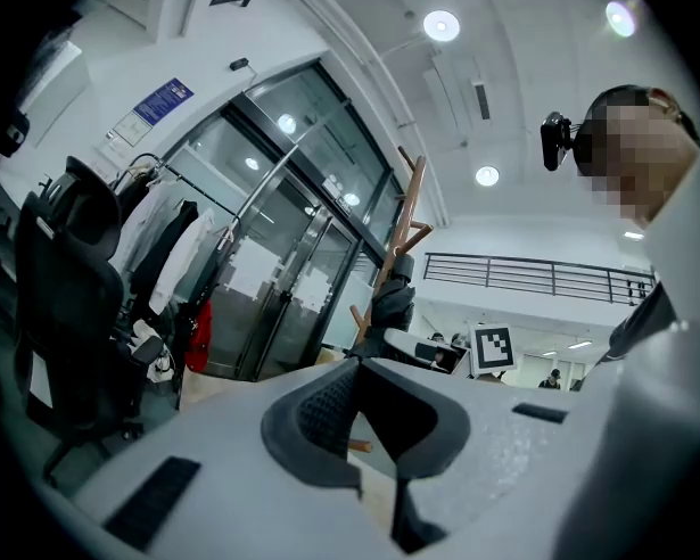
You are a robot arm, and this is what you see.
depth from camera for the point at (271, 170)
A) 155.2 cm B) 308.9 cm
A)
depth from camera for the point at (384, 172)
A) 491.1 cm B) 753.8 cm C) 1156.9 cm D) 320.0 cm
D)
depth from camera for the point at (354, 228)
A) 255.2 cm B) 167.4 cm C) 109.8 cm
A)
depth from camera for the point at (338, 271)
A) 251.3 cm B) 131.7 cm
A)
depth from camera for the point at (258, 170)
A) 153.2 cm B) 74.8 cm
A)
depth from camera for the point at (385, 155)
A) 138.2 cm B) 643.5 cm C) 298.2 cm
C)
